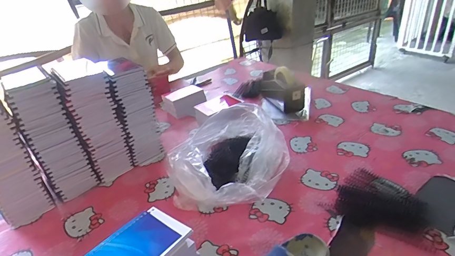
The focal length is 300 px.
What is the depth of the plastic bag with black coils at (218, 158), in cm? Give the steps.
Edge pixels: (166, 157), (289, 157)
True size: about 29.9 cm
Apparent size = 289 - 166 = 123 px
Distance = focal length * true size / apparent size = 300 * 29.9 / 123 = 72.9 cm
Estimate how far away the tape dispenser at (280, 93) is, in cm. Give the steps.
Edge pixels: (284, 66), (284, 113)
True size: about 16.6 cm
Apparent size = 113 - 66 = 47 px
Distance = focal length * true size / apparent size = 300 * 16.6 / 47 = 106.0 cm
